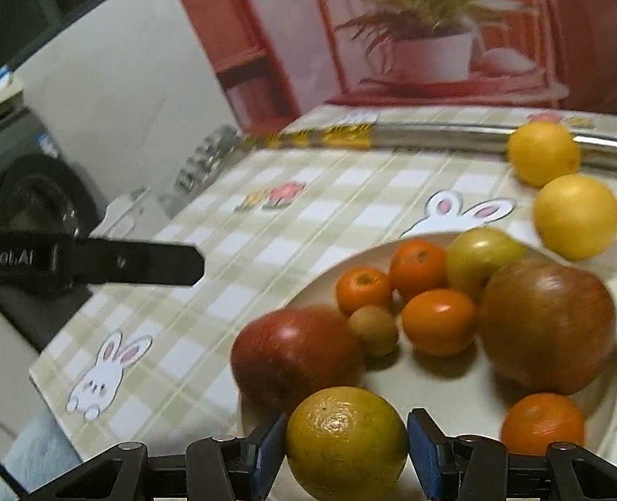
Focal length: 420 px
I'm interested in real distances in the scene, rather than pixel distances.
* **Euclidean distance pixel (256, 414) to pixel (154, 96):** 134.0 cm
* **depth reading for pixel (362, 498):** 11.4 cm
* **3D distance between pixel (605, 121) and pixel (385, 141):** 24.8 cm
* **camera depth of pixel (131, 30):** 117.6 cm
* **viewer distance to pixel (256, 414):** 20.6 cm
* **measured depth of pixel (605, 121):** 37.1 cm
